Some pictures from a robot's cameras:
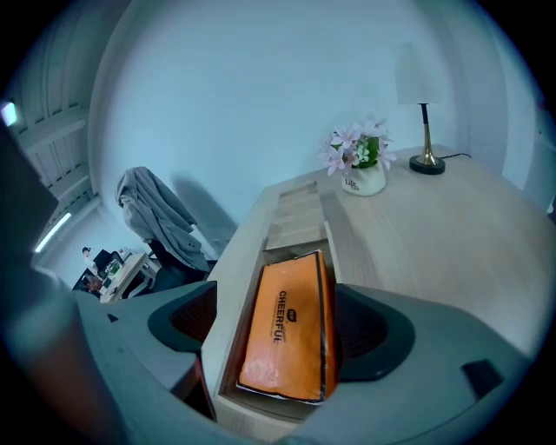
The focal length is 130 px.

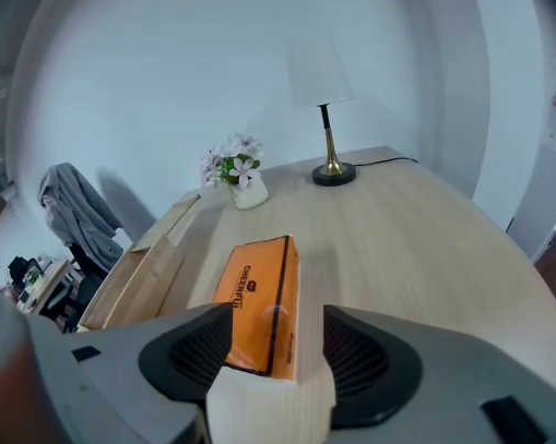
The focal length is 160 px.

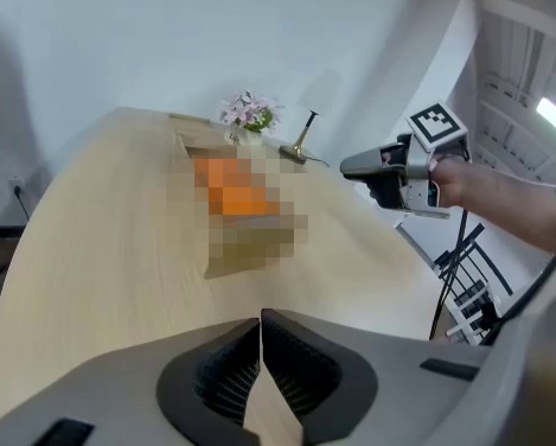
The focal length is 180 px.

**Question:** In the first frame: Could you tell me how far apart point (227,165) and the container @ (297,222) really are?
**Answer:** 66.3 centimetres

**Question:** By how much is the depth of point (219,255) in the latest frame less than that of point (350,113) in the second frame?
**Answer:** 39.7 centimetres

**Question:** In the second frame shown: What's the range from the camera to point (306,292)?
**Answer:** 22.1 centimetres

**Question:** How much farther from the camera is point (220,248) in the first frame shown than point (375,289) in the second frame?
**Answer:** 108.3 centimetres

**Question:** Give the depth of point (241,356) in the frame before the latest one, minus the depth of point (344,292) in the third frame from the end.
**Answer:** 5.8 centimetres

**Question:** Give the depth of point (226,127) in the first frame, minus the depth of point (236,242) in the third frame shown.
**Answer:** 40.4 centimetres

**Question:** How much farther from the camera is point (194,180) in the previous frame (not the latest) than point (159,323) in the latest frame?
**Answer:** 65.9 centimetres

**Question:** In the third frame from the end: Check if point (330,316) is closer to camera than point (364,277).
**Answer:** Yep

